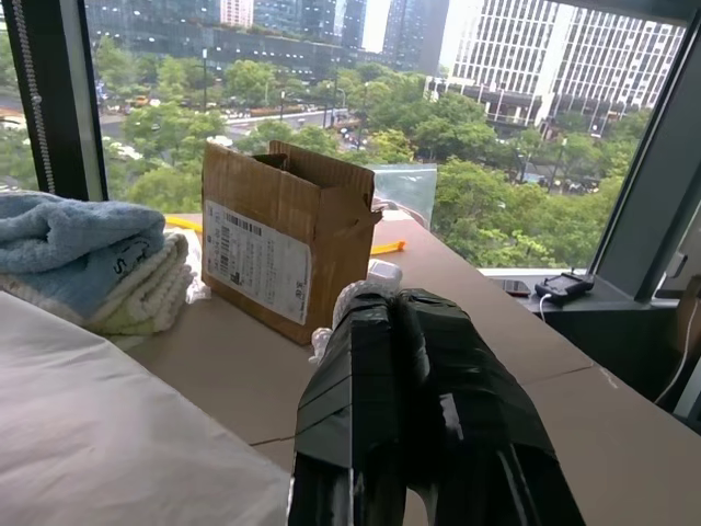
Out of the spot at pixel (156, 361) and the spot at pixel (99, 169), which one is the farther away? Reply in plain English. Of the pair the spot at pixel (156, 361) and the spot at pixel (99, 169), the one farther out is the spot at pixel (99, 169).
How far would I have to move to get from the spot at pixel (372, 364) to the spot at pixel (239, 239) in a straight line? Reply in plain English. The real-world distance between the spot at pixel (372, 364) and the spot at pixel (239, 239) is approximately 27.8 cm.
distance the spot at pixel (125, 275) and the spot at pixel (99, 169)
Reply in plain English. The straight-line distance between the spot at pixel (125, 275) and the spot at pixel (99, 169) is 23.9 cm.
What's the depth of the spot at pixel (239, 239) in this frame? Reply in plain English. Measured from the camera, the spot at pixel (239, 239) is 32.8 cm away.
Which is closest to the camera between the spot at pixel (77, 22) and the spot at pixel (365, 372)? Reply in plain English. Comparing the spot at pixel (77, 22) and the spot at pixel (365, 372), the smaller distance from the camera belongs to the spot at pixel (365, 372).
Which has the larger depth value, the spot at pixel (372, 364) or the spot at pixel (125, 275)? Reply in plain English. Between the spot at pixel (125, 275) and the spot at pixel (372, 364), the one that lies farther from the camera is the spot at pixel (125, 275).
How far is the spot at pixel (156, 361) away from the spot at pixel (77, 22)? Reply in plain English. Straight-line distance, the spot at pixel (156, 361) to the spot at pixel (77, 22): 36.9 cm.
